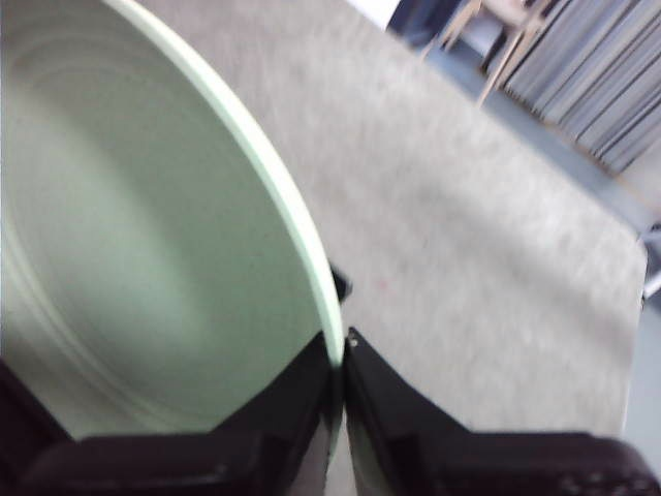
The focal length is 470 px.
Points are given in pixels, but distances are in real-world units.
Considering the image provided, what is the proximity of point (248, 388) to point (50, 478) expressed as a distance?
0.110 m

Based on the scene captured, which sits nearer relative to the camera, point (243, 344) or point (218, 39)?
point (243, 344)

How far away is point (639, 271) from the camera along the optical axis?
64.1cm

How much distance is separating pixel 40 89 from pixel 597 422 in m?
0.476

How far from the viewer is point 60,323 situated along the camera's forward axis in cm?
19.3

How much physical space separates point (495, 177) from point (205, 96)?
0.592 metres

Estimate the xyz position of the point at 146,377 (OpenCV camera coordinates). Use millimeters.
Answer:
(-75, 51, 185)

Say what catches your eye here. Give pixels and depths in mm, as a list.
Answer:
- green plate [135,238]: 160 mm

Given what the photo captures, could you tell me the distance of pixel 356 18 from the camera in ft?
2.482

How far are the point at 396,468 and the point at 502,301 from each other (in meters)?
0.437

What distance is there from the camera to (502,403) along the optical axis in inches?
15.38

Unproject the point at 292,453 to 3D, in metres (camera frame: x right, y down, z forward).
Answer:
(-0.007, 0.033, 0.076)

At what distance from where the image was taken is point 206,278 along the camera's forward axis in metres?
0.152

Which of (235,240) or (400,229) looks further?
(400,229)

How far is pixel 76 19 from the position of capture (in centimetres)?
12.6

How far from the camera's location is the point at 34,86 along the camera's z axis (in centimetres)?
14.8

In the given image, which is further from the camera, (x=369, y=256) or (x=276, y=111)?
(x=276, y=111)

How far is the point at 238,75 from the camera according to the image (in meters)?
0.514
